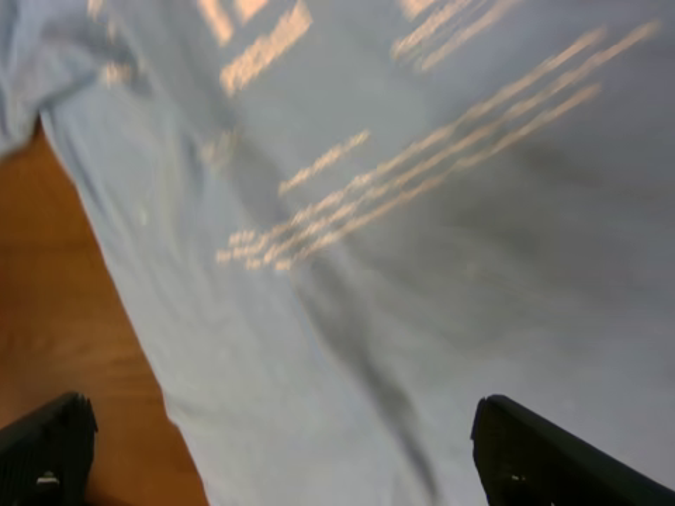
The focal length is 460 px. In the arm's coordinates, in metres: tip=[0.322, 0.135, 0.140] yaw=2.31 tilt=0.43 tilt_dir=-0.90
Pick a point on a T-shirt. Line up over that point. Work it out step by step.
T-shirt: pixel (407, 187)
Spot straight below the gripper: (414, 214)
Error right in the image: about -0.005 m
Error up in the image: about 0.013 m
Image right, in the arm's axes = (cos(yaw), sin(yaw)) = (cos(2.31), sin(2.31)) = (-0.674, 0.739)
Image up, in the arm's axes = (-sin(yaw), cos(yaw)) = (-0.739, -0.674)
Move = error right * image right + error up * image up = -0.005 * (-0.674, 0.739) + 0.013 * (-0.739, -0.674) = (-0.006, -0.012) m
Goal = tip + move = (0.322, 0.135) + (-0.006, -0.012) = (0.316, 0.123) m
Distance to move = sqrt((-0.006)^2 + (-0.012)^2) = 0.013 m
Lined up already (within 0.02 m)? 0.013 < 0.02, so yes
